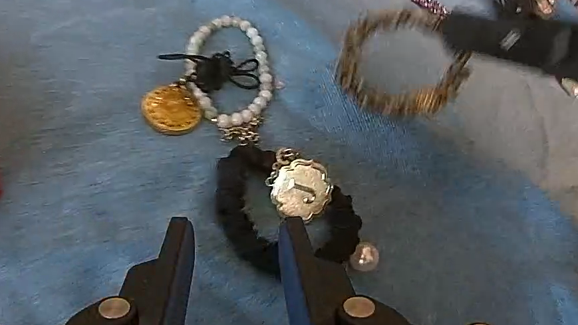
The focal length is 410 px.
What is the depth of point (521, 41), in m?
0.125
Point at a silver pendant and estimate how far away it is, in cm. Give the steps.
Pixel: (299, 190)
Edges: (269, 176), (331, 199)
Apparent span = sqrt((331 - 269)^2 + (199 - 176)^2) = 66 px
Actual span ≈ 2.5 cm
Distance from the camera = focal length * actual span / apparent span = 410 * 2.5 / 66 = 15.5 cm
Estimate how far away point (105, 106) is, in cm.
16.6
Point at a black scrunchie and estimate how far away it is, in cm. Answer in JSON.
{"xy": [241, 212], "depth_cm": 14.4}
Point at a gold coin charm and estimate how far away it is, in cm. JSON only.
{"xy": [169, 110], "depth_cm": 17.0}
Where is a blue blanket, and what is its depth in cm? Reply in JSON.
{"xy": [28, 26], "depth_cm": 18.1}
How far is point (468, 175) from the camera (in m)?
0.191
